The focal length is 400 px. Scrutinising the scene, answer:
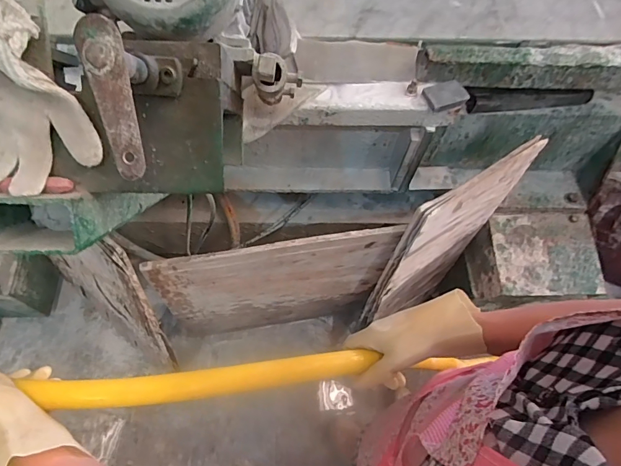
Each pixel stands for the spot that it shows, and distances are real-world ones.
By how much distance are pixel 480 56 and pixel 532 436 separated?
30.73 inches

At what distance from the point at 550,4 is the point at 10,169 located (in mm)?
1009

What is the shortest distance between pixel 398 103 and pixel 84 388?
2.421 ft

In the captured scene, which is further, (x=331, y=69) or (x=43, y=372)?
(x=331, y=69)

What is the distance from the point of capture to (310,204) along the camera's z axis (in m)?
1.214

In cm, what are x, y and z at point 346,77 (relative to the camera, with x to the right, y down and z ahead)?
(6.4, -30.1, 83.0)

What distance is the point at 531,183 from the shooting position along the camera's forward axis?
115.5 cm

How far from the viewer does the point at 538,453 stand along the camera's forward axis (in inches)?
8.15

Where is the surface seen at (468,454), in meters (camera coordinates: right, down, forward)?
(0.092, 0.132, 0.231)

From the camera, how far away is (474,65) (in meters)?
0.833

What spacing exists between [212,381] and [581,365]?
310 millimetres

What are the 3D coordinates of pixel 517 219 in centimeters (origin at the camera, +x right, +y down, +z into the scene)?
(54.3, -2.8, 112.1)

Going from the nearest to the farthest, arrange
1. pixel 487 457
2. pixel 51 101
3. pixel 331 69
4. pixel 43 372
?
pixel 487 457 → pixel 51 101 → pixel 43 372 → pixel 331 69

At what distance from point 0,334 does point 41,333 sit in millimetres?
137

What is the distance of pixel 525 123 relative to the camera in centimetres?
101.8

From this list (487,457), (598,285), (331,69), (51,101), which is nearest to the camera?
(487,457)

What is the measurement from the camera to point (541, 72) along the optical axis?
85.5 cm

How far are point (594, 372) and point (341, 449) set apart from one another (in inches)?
40.31

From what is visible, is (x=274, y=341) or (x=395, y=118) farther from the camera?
(x=274, y=341)

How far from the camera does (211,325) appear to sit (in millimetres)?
1155

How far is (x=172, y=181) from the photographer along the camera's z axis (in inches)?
14.44

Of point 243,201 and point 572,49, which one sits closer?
point 572,49

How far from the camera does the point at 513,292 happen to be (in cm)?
103.9
